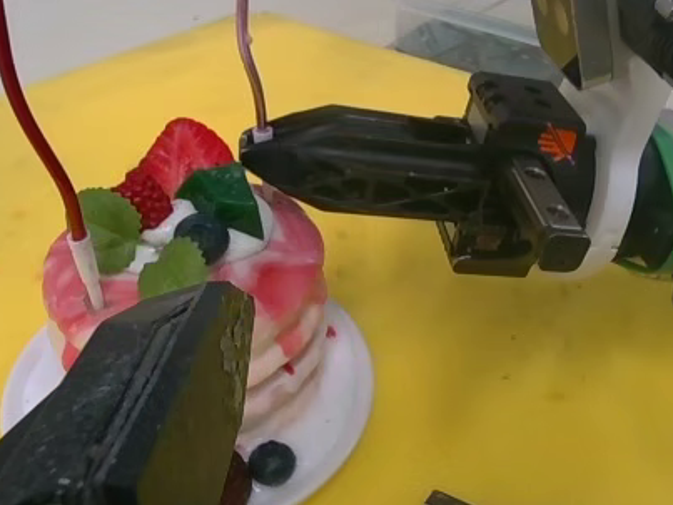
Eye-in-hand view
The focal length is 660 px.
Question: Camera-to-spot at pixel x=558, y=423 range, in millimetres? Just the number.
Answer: 237

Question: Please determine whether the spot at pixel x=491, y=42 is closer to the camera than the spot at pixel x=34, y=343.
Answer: No.

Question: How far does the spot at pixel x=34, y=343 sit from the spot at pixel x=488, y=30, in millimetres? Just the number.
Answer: 394

